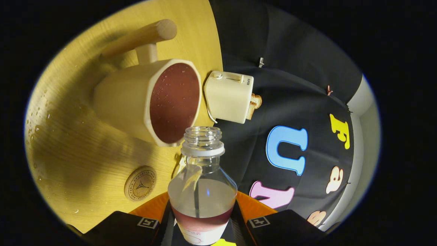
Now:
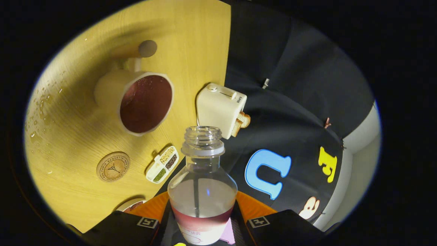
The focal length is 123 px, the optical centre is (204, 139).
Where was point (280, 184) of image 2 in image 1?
[302, 158]
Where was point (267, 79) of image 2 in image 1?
[261, 58]
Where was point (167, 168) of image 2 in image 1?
hidden
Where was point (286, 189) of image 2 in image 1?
[309, 162]
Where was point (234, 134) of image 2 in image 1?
[249, 117]
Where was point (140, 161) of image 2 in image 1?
[165, 169]
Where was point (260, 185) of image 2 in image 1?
[284, 163]
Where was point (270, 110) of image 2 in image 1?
[273, 86]
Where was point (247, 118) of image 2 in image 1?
[258, 98]
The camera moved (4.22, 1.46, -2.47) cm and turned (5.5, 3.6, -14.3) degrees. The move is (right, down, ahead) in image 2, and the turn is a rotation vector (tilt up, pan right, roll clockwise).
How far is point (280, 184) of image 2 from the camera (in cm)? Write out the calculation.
Same point in image 1: (302, 158)
Lens distortion: too large to triangulate
Depth: about 61.0 cm
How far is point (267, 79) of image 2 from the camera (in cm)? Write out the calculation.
Same point in image 1: (261, 58)
Lens distortion: too large to triangulate
Depth: about 80.9 cm
